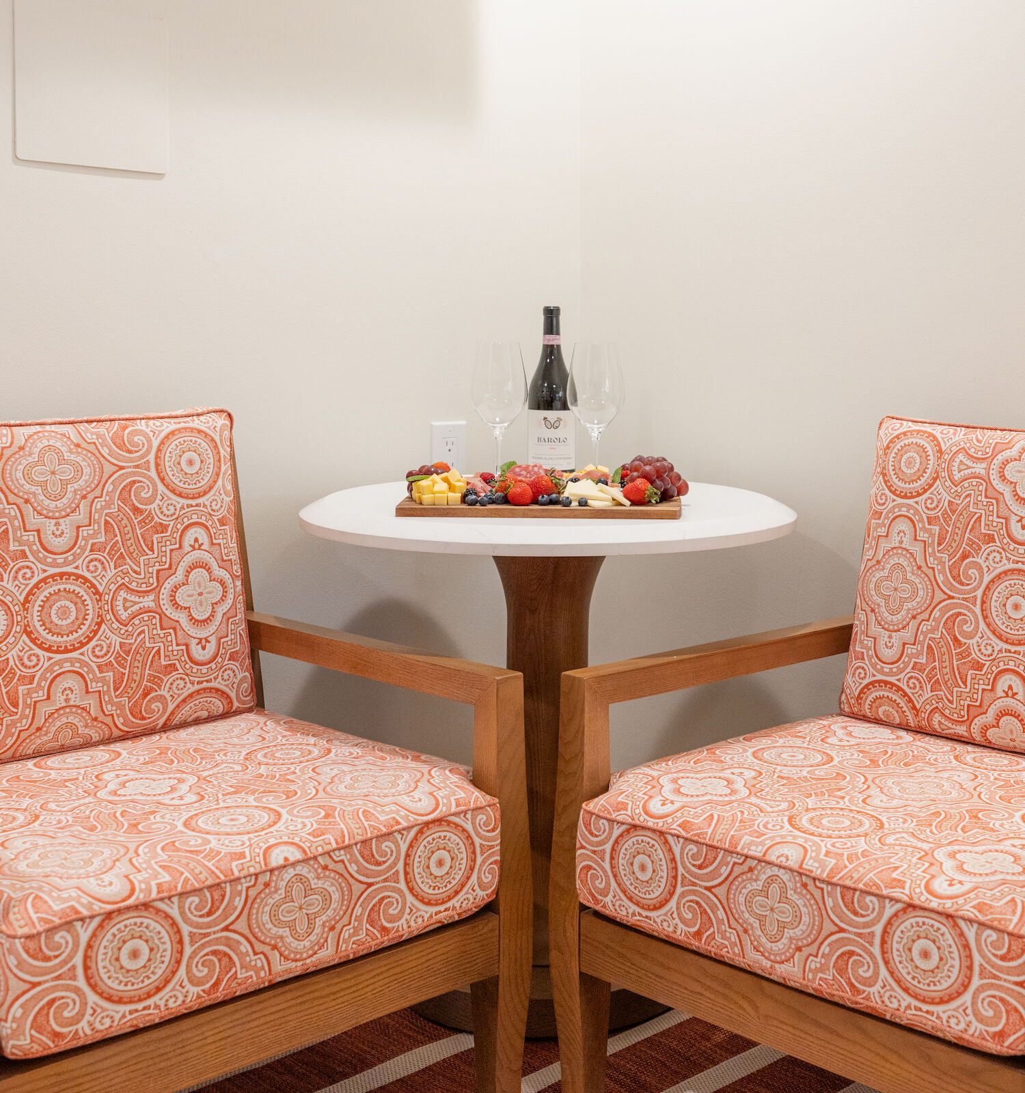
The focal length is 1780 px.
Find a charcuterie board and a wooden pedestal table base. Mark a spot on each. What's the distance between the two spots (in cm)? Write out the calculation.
Charcuterie board: pixel (544, 511), depth ≈ 274.2 cm
Wooden pedestal table base: pixel (543, 668), depth ≈ 285.3 cm
Difference across the image ≈ 25.0 cm
Depth difference = 285.3 - 274.2 = 11.1 cm
Straight-line distance = √(difference across the image² + depth difference²) = √(25.0² + 11.1²) = 27.4 cm
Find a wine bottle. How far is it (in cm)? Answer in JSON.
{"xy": [551, 404], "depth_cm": 312.6}
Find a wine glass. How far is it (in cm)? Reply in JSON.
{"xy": [499, 388], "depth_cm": 299.3}
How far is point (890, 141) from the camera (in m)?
2.973
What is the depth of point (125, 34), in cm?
286.0
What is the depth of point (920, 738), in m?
2.654
